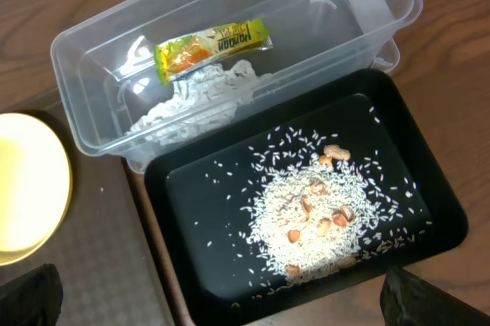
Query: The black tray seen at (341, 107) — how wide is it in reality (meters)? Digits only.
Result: 0.274
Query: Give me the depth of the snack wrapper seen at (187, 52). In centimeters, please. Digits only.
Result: 36.6
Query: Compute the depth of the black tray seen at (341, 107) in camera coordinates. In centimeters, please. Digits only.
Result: 35.9
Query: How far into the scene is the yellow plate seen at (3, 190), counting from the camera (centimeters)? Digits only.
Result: 41.2
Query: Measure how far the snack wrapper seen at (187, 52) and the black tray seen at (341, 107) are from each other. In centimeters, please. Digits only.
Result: 18.3
